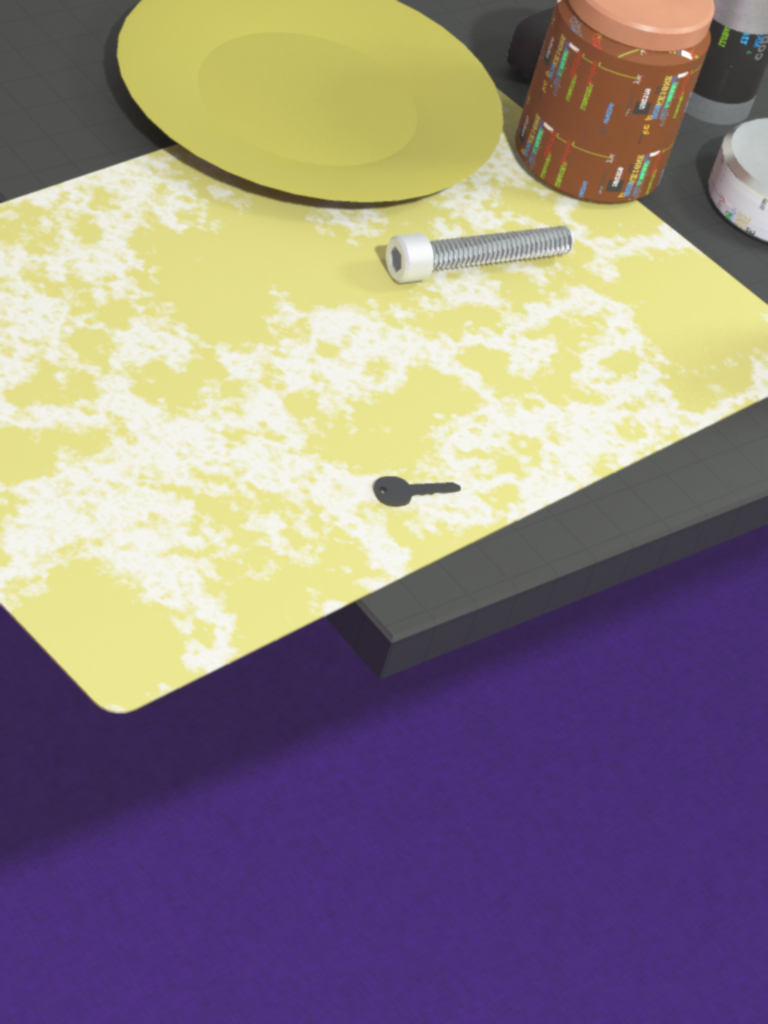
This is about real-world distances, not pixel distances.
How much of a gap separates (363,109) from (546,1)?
198 millimetres

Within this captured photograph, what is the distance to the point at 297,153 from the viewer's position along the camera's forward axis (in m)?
1.481

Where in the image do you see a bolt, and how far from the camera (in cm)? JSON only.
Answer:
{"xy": [471, 250], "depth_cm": 143.0}

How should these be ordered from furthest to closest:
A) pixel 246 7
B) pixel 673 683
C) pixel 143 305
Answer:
pixel 673 683, pixel 246 7, pixel 143 305

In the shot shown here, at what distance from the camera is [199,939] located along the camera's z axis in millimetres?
2225

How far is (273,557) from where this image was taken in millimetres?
1252

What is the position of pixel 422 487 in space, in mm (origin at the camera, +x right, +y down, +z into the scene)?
(19, -12, 1306)

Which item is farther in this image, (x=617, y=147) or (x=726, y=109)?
(x=726, y=109)

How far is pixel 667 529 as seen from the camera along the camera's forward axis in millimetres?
1331

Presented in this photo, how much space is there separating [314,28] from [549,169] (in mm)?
173

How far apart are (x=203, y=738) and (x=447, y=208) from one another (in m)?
0.994

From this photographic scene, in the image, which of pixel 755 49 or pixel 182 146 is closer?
pixel 182 146

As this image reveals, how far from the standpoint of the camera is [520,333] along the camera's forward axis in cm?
141.6

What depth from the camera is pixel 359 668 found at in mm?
2491

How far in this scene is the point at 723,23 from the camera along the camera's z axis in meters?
1.564

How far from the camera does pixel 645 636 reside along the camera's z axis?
102.70 inches

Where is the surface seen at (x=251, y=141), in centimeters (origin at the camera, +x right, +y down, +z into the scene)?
(-7.2, -20.2, 147.9)

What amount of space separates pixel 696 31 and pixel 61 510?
1.496 ft
